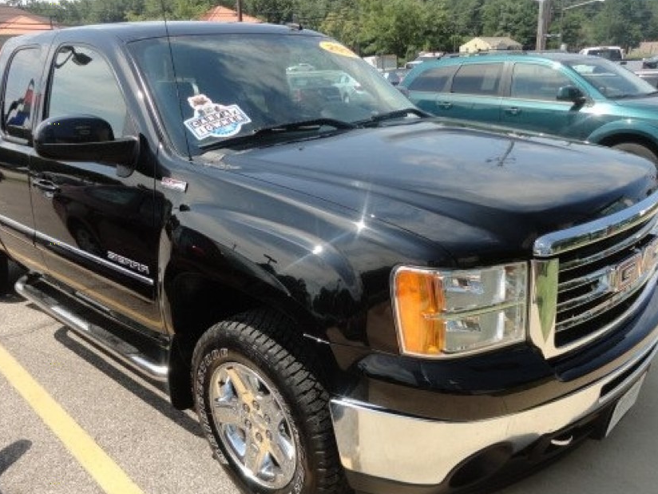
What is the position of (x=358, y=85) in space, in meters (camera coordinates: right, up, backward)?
(0.16, 0.87, -3.51)

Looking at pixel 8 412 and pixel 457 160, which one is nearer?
pixel 457 160

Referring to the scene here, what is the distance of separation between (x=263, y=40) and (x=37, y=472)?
237cm

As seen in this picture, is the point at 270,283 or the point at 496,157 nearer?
the point at 270,283

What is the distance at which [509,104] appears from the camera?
319 inches

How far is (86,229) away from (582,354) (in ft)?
7.39

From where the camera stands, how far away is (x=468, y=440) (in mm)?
1951

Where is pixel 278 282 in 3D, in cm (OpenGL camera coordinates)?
(-17, -12, -213)

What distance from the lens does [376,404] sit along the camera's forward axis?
6.46ft

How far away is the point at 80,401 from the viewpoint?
11.2ft

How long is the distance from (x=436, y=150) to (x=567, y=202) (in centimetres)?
67

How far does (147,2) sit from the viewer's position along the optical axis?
15.1 feet

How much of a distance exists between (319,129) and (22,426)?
2102 millimetres

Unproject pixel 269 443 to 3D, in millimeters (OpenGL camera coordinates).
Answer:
(-224, -739, -2399)

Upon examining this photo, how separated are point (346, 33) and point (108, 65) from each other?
2479 inches

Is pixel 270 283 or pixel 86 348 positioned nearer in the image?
pixel 270 283

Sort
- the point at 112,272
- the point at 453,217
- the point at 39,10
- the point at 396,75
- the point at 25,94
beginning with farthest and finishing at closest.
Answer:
the point at 396,75
the point at 39,10
the point at 25,94
the point at 112,272
the point at 453,217

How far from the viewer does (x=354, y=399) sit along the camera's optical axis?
201 centimetres

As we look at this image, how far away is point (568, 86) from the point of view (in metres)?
7.69

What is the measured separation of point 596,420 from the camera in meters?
2.39

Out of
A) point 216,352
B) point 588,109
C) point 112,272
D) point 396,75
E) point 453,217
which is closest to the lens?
point 453,217

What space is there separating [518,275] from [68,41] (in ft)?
8.69

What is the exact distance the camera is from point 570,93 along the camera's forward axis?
24.8 feet
